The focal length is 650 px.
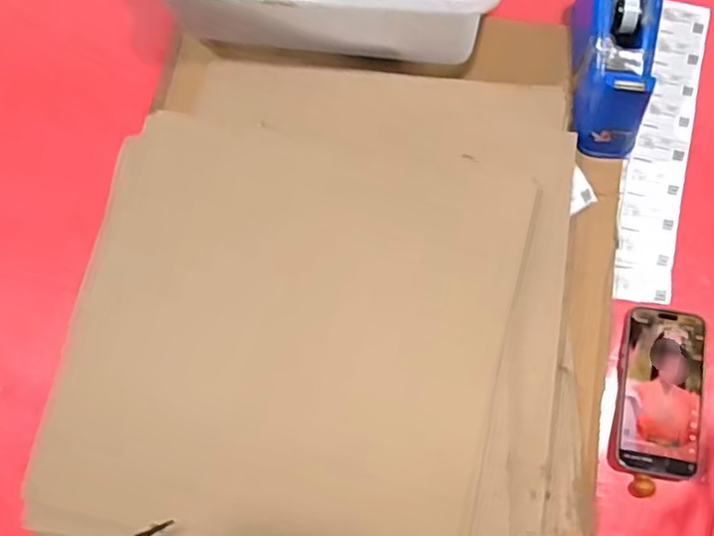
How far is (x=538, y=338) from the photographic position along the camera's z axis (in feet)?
1.991

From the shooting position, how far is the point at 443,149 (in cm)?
69.7

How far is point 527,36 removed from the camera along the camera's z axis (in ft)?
2.432

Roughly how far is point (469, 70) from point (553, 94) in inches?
4.33

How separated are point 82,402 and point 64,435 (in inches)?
1.31

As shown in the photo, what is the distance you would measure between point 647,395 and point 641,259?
0.145 m

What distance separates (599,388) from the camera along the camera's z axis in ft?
1.987

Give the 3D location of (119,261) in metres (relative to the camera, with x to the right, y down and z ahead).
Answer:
(-0.223, -0.006, 0.683)

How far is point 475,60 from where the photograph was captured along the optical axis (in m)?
0.744

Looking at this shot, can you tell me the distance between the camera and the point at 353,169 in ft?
2.336

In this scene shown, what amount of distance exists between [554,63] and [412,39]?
17.4 centimetres

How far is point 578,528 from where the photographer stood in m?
0.567

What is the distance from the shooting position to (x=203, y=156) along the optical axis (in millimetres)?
720

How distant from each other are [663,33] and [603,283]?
32.1 centimetres

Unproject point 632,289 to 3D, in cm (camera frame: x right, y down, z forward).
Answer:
(29.0, 2.2, 64.3)

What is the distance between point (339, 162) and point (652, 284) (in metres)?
0.356

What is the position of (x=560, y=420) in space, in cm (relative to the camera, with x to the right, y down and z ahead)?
(19.5, 14.3, 59.1)

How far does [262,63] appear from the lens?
774 millimetres
